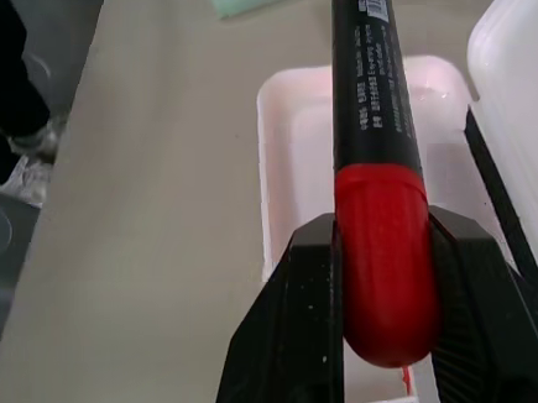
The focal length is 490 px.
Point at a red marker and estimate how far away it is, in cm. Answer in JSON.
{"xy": [392, 312], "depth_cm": 7.7}
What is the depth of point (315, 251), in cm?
7.8
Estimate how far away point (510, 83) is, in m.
0.192
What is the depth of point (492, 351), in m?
0.061
